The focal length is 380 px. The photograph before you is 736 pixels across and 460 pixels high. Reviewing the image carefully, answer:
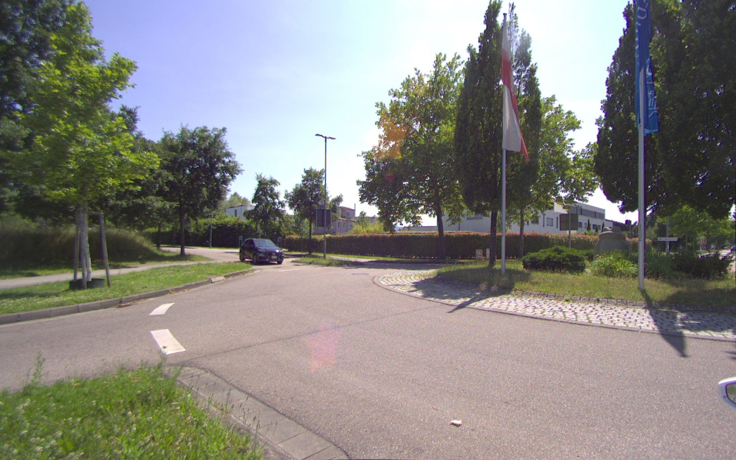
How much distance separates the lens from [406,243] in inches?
1514

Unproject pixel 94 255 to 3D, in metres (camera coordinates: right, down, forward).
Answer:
(-15.90, 1.23, 21.75)

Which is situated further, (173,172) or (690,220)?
(690,220)

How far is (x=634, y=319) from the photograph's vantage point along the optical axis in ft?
20.9

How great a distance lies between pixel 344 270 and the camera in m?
15.5

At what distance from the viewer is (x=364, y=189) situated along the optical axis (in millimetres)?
28464

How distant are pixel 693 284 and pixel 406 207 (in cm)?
2607

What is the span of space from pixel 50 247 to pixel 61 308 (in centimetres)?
1654

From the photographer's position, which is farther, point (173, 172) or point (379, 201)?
point (379, 201)

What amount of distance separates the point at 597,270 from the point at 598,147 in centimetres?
759

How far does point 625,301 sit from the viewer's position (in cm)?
790

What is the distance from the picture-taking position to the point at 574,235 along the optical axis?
43202 mm

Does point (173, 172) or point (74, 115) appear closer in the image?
point (74, 115)

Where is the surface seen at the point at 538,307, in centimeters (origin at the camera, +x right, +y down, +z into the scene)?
(324, 138, 730)

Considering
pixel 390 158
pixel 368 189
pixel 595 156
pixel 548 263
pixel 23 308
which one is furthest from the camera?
pixel 368 189

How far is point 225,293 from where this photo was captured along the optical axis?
31.8ft

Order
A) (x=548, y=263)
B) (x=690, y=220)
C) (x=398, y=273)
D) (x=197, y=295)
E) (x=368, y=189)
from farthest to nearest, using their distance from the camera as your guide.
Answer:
(x=690, y=220) > (x=368, y=189) > (x=398, y=273) > (x=548, y=263) > (x=197, y=295)

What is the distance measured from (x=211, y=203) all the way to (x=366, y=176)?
41.1ft

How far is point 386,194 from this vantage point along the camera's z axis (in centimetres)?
2936

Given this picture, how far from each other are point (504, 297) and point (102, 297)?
29.8ft

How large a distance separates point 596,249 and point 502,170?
424cm

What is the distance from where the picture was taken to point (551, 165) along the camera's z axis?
86.2ft

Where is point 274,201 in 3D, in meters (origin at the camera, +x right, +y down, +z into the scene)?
(-10.55, -3.27, 41.33)
